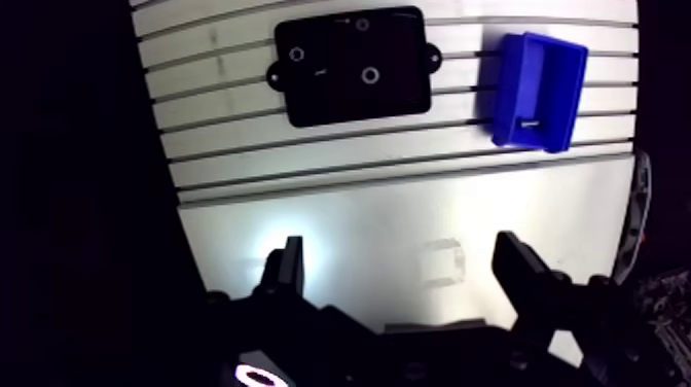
[request] Estimate how far the point at column 196, row 54 lies from the point at column 424, row 133 in the physical scene. Tell me briefly.
[reply] Straight line: 0.350 meters.
[request] Estimate the distance between the camera and the point at column 196, row 54. Tell me briefly.
[reply] About 0.520 meters from the camera.
[request] Could you tell me how far apart the point at column 179, row 93 and the point at column 390, row 212 really are? Tell me briefly.
[reply] My estimate is 0.370 meters.
